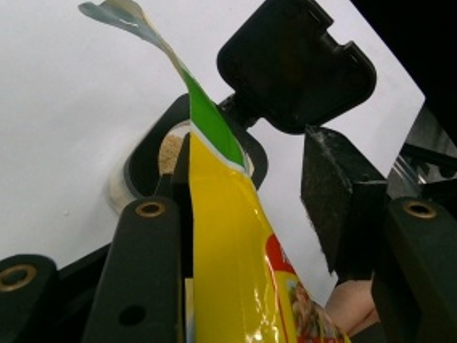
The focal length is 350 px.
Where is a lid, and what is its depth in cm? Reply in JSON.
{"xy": [296, 61], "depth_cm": 18.5}
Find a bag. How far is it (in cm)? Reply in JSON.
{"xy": [232, 247], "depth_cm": 7.5}
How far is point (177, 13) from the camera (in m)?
0.32
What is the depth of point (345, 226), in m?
0.08
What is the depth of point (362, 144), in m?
0.40
